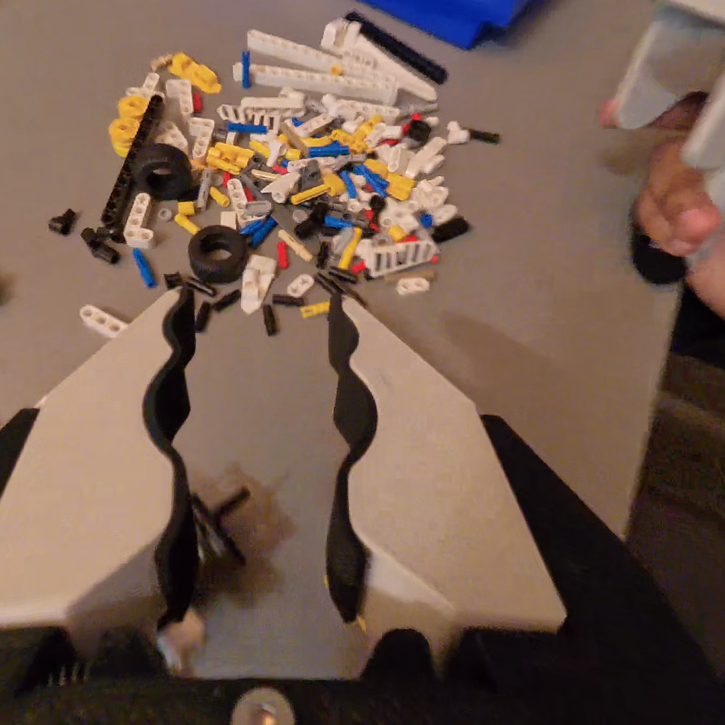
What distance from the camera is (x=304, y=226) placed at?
0.28m

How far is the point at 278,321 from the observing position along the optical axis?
0.27 metres

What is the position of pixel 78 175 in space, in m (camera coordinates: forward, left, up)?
(0.283, 0.164, 0.107)

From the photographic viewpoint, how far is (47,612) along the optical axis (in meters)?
0.06

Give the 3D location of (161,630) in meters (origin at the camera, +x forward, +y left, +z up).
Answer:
(0.190, 0.076, -0.099)

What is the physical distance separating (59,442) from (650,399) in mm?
275

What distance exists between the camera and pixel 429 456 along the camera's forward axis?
0.09m

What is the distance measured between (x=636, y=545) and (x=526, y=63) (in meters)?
0.32

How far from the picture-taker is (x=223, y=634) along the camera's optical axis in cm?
20.1

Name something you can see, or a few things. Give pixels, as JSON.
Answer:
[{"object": "short white beam", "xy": [103, 321]}]

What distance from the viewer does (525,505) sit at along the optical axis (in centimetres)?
8.2

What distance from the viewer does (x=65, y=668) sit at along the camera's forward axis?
5.8 centimetres

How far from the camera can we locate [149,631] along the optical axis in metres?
0.07
